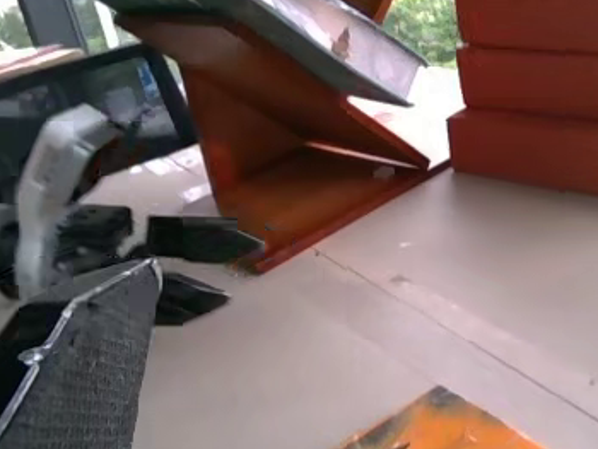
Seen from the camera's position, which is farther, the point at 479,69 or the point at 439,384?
the point at 479,69

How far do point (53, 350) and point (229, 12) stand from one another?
1.159ft

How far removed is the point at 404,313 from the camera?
0.394 meters

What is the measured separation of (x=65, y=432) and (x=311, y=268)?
39.2 cm

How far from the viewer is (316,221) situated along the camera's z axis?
510mm

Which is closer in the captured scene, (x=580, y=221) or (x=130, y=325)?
(x=130, y=325)

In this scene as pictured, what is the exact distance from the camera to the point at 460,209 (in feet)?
1.654

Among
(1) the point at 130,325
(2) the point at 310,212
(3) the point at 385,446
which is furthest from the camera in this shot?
(2) the point at 310,212

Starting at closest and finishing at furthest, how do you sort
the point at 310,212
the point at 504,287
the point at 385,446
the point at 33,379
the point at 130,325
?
the point at 33,379 < the point at 130,325 < the point at 385,446 < the point at 504,287 < the point at 310,212

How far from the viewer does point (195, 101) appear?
566mm

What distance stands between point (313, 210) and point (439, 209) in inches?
3.85

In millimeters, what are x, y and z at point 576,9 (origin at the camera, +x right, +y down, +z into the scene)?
(174, -135, 406)

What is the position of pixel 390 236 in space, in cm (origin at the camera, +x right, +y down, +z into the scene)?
(6.7, 0.9, 48.9)

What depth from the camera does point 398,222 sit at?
1.653 feet

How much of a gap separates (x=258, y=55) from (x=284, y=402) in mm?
222

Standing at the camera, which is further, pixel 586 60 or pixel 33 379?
pixel 586 60

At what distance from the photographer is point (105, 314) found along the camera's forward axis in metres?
0.085

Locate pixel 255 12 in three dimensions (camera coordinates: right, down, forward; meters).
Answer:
(-0.024, -0.119, 0.377)

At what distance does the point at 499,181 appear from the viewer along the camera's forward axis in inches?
20.96

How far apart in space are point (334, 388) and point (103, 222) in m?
0.155

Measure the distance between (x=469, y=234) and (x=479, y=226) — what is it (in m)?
0.016

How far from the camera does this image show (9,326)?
7.6cm

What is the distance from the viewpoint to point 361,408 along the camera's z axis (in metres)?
0.324
